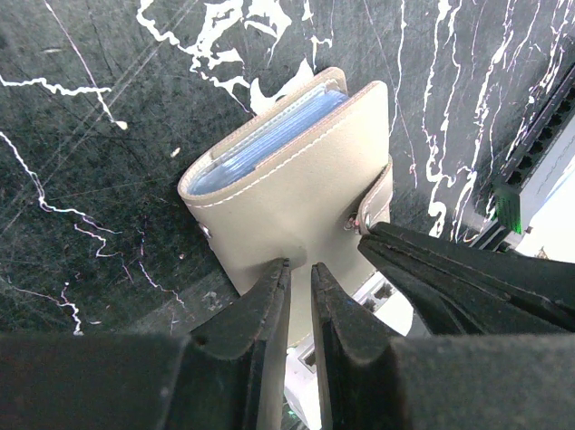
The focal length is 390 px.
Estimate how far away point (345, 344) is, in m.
0.071
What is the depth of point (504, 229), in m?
0.449
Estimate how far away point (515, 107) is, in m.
0.294
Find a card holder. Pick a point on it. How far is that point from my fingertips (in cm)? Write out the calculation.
Where the fingertips would meet: pixel (298, 267), depth ≈ 14.9 cm
Card holder: pixel (288, 205), depth ≈ 12.9 cm
Forward = object depth − fingertip depth = 12.9 − 14.9 = -2.0 cm
Right of the fingertips ≈ -0.3 cm
Down from the fingertips ≈ -2.3 cm
Total distance = √(forward² + right² + down²) = √((-2.0)² + (-0.3)² + (-2.3)²) = 3.1 cm
